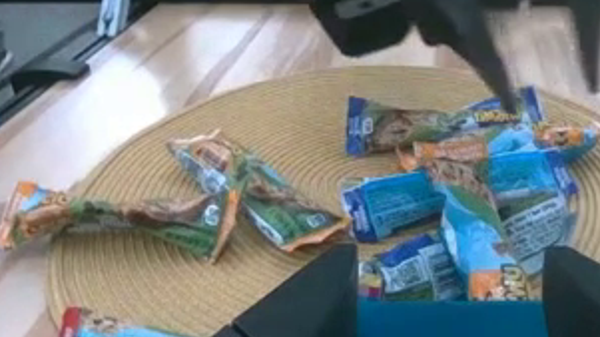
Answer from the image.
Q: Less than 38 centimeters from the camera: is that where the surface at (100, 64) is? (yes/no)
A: No.
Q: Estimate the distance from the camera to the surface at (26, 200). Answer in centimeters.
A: 37.8
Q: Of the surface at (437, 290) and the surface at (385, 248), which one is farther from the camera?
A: surface at (385, 248)
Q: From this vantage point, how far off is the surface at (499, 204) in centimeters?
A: 32.9
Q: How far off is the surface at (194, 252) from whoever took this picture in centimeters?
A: 35.5
